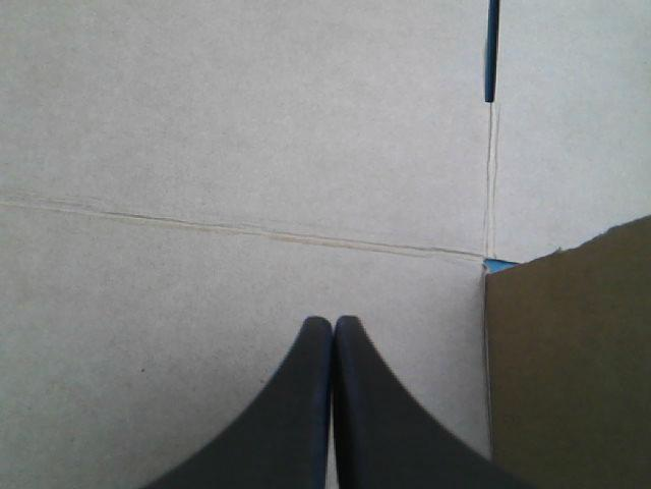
**Question:** Is the brown board box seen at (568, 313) located on the left relative to the gripper in this image?
**Answer:** no

**Question:** Find the distance between the brown board box and the camera. No need to be exact. Say it as you would aloud.
**Answer:** fourteen centimetres

